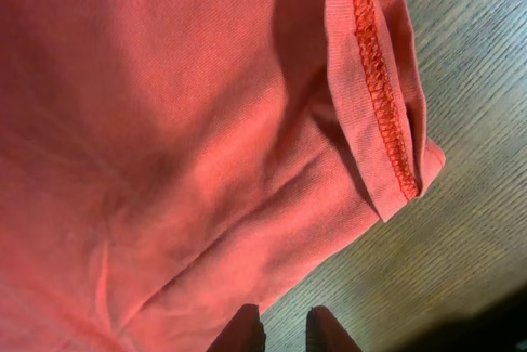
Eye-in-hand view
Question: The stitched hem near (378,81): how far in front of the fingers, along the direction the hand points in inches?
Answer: 1.5 inches

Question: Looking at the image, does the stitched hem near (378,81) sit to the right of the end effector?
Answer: Yep

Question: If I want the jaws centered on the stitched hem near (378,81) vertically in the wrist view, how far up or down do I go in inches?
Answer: Up: 2.3 inches

